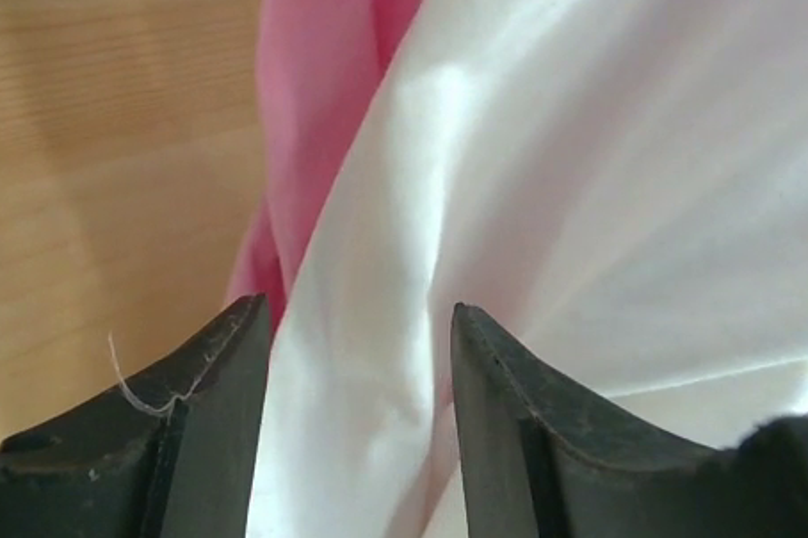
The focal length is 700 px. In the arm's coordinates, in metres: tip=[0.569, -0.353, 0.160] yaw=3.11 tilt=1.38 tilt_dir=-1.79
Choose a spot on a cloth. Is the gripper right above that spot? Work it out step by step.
Cloth: pixel (646, 141)
Going straight down, the gripper lands at: (91, 391)
Gap right in the image ~ 0.032 m
Gap up in the image ~ 0.034 m
Image right, in the arm's axes = (cos(yaw), sin(yaw)) = (cos(3.11), sin(3.11)) = (-1.000, 0.032)
Image up, in the arm's axes = (-sin(yaw), cos(yaw)) = (-0.032, -1.000)
Move = gap right * image right + gap up * image up = 0.032 * (-1.000, 0.032) + 0.034 * (-0.032, -1.000) = (-0.033, -0.033) m
Goal = tip + move = (0.569, -0.353) + (-0.033, -0.033) = (0.536, -0.386) m
Distance to move = sqrt((-0.033)**2 + (-0.033)**2) = 0.047 m
Lined up (within 0.02 m)? 0.047 >= 0.02, so no
